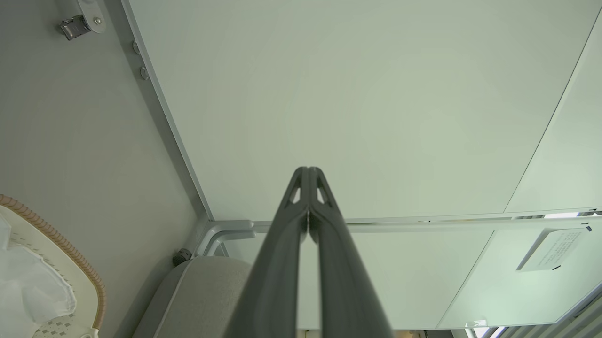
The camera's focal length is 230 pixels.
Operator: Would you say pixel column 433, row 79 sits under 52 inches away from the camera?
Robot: Yes.
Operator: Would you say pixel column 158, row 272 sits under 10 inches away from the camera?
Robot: No.
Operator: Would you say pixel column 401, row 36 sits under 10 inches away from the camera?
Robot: No.
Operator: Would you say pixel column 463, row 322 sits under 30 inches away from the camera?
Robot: No.
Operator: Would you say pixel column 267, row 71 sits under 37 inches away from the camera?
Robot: Yes.
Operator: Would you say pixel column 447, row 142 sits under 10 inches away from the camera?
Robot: No.
